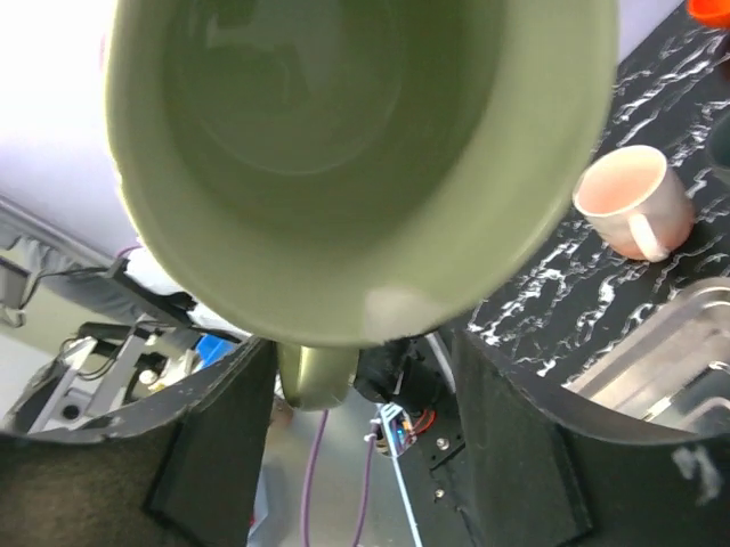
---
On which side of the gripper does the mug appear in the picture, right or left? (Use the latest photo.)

right

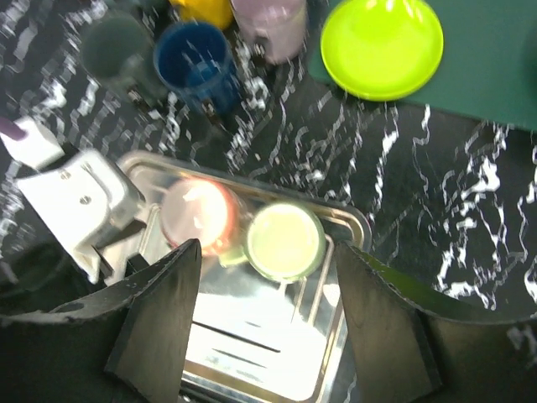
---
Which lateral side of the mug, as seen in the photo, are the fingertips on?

right

